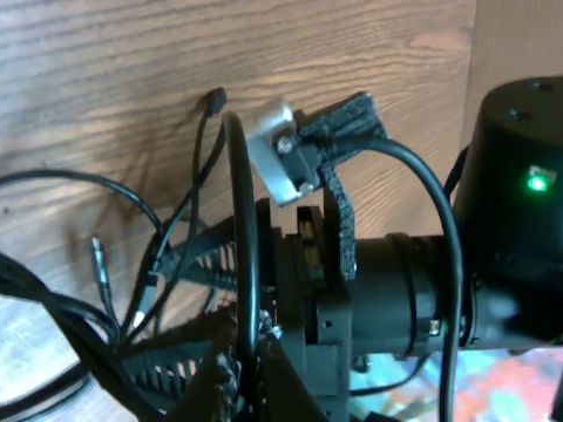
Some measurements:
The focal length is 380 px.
What's the camera depth reading for the spot at pixel (350, 249)?
a) 10.6 cm
b) 6.8 cm
c) 16.7 cm
c
I want the depth gap: how far behind the spot at pixel (312, 20) is the spot at pixel (521, 40)?
a) 14.4 cm
b) 124.9 cm
c) 29.5 cm
d) 60.7 cm
c
Determine whether the spot at pixel (168, 35) is positioned farther from the camera than the spot at pixel (530, 18).
a) No
b) Yes
a
Let me know the depth of the spot at pixel (321, 277).
a) 15.9 cm
b) 28.9 cm
c) 95.3 cm
d) 52.5 cm
a
